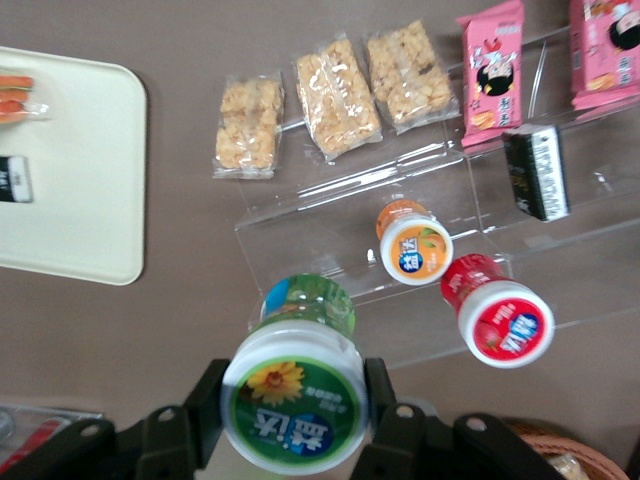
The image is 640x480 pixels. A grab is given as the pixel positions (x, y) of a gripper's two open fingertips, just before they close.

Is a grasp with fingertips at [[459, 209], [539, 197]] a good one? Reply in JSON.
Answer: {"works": false, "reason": "finger_hits_object"}

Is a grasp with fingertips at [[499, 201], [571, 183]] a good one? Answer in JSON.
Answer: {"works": true}

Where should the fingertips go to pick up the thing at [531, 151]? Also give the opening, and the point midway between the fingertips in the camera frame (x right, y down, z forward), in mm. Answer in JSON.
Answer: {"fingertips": [[491, 171], [572, 169]], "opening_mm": 69, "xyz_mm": [178, -60, 328]}

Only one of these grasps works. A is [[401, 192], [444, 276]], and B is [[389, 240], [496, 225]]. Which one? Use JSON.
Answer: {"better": "A", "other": "finger_hits_object"}

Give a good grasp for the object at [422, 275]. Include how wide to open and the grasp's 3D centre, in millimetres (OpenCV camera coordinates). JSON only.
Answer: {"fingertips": [[371, 262], [451, 219]], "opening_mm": 76, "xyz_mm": [73, 1, 325]}

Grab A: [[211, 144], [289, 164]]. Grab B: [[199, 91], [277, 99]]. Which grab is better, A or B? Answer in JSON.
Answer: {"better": "A", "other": "finger_hits_object"}

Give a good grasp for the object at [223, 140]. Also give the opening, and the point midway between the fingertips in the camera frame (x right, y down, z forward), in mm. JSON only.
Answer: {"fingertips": [[212, 123], [290, 135]], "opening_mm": 86, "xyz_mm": [-79, -120, 418]}

